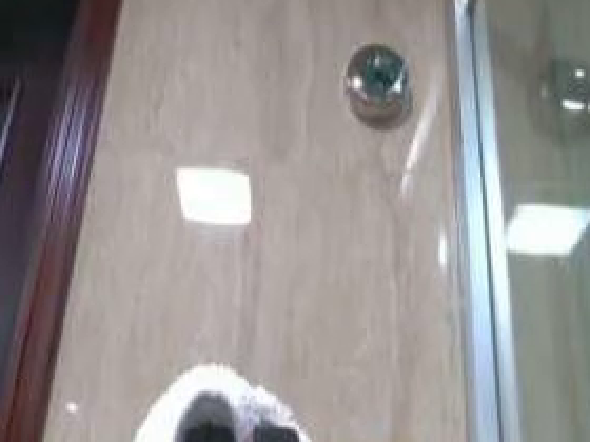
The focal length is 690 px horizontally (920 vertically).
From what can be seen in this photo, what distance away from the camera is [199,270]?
0.897 meters

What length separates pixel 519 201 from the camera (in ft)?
2.845

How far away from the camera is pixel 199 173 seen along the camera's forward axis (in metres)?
0.957

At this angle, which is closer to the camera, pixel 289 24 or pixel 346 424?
pixel 346 424

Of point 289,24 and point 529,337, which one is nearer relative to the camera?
point 529,337

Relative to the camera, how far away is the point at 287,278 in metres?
0.898

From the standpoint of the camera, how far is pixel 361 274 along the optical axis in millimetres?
907

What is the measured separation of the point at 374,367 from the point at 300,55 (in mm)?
385

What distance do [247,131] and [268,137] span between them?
31mm

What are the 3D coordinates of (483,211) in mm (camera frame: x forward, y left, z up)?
(912, -234, 9)

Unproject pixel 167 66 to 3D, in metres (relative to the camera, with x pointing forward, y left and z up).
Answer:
(1.030, 0.196, 0.177)

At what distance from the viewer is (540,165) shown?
84.3 centimetres

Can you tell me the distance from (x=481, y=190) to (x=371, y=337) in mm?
206

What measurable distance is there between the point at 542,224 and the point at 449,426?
20.4cm

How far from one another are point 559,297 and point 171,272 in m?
0.458

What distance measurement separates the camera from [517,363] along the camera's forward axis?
813 millimetres

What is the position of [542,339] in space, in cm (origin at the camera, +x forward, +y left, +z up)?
(79.3, -26.6, -9.8)

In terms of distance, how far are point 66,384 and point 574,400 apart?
1.879ft

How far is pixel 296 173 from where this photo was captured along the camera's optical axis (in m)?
0.964

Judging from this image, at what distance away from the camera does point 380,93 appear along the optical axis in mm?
994
